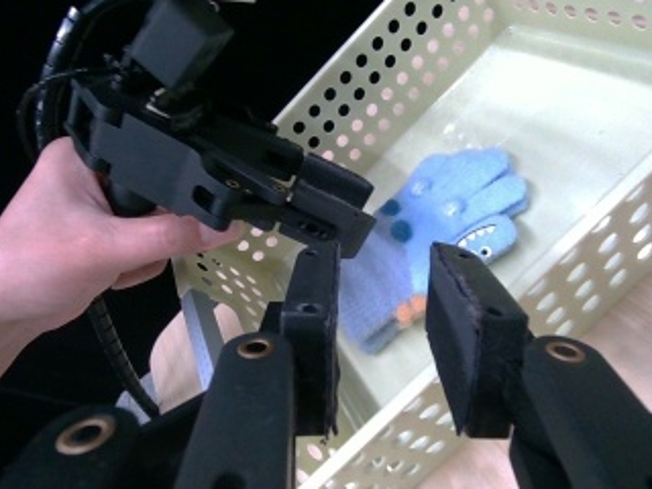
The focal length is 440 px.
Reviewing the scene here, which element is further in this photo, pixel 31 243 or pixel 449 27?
pixel 449 27

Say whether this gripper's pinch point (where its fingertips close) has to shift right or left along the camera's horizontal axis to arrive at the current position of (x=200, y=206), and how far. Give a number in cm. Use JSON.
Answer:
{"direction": "left", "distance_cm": 6.1}

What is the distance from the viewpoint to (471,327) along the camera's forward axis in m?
0.07

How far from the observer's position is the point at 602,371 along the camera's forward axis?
0.202 ft

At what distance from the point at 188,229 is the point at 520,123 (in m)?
0.21

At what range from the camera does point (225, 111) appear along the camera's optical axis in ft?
0.78

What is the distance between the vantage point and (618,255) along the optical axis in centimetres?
16.6

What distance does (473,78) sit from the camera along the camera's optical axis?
31.8cm

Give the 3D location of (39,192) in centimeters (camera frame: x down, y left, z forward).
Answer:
(-2.3, 12.9, 20.3)

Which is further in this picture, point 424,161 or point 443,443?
point 424,161

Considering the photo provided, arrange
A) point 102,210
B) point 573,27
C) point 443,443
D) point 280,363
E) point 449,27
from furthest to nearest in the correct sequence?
point 449,27 → point 573,27 → point 102,210 → point 443,443 → point 280,363

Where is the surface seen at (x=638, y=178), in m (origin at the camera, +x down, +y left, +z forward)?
(-0.020, -0.095, 0.131)

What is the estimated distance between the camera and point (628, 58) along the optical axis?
246mm

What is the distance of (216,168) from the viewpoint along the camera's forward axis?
0.18 metres

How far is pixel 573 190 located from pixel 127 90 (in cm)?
22.0

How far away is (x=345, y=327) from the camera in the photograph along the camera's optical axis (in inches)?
9.61

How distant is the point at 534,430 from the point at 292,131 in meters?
0.26

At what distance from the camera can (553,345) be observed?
68 millimetres

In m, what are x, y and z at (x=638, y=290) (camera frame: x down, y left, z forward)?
(0.020, -0.138, 0.189)

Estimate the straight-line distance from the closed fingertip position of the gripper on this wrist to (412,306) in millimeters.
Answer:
123

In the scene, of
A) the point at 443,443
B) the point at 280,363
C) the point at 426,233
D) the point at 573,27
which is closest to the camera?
the point at 280,363

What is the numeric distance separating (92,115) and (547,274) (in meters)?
0.18

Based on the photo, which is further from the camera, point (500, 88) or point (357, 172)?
point (357, 172)

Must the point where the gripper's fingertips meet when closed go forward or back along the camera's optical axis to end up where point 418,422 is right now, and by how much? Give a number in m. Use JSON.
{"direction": "forward", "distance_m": 0.050}

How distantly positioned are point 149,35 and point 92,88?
31mm

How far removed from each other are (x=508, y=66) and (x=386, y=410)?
26.1cm

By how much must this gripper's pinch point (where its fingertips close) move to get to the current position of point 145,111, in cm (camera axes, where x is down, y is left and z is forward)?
(-6.0, 8.5, 6.9)
